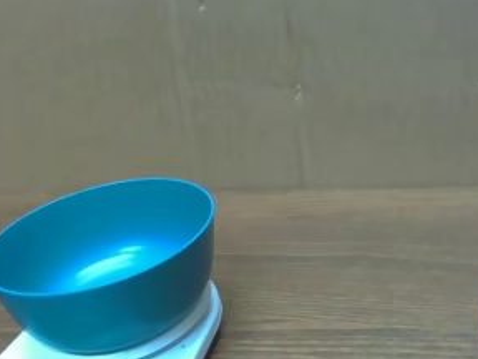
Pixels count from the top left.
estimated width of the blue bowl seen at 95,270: 14 cm
